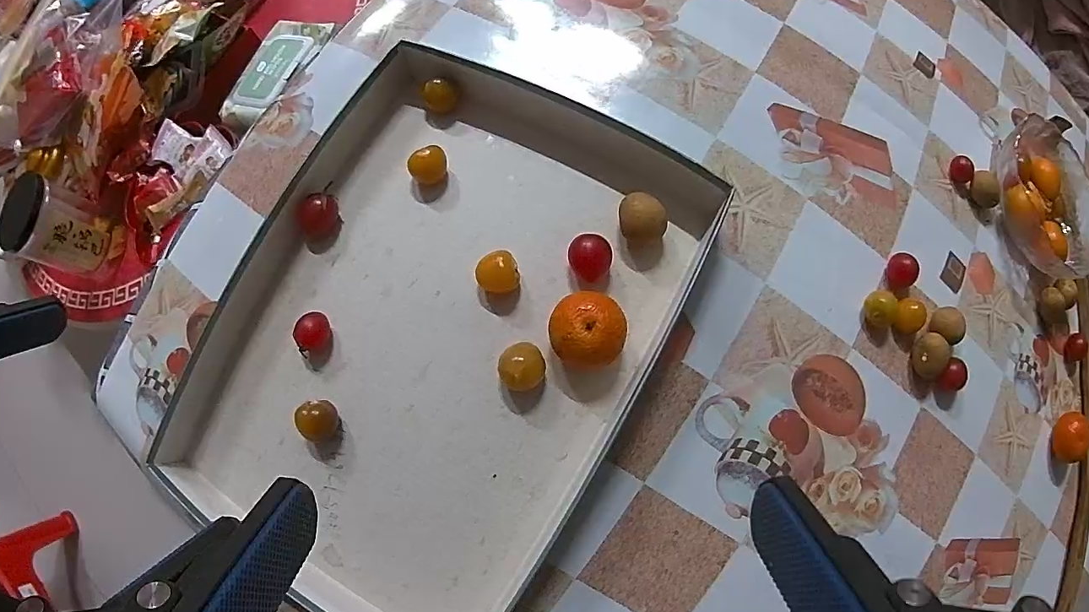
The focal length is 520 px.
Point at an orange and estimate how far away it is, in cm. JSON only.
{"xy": [588, 327], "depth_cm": 23.7}
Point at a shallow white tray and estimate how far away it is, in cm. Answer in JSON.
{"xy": [448, 484], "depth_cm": 25.5}
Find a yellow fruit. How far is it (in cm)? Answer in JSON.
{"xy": [495, 271], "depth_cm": 25.3}
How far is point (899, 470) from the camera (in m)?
0.247
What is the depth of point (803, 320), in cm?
26.4
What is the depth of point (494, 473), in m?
0.255
